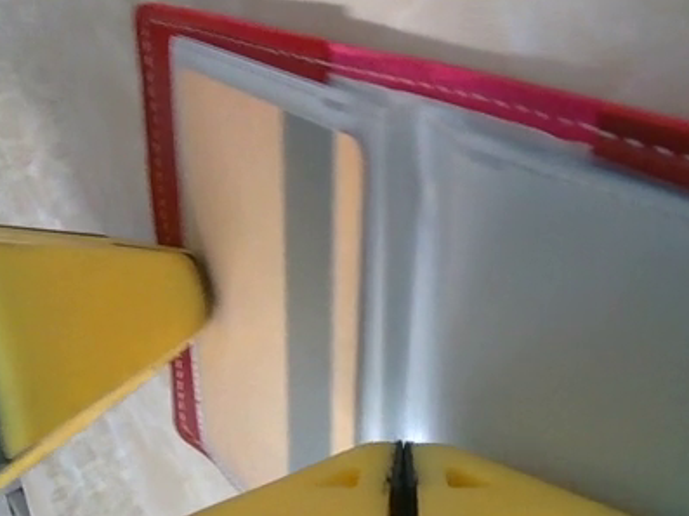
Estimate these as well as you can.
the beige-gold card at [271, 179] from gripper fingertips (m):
0.054
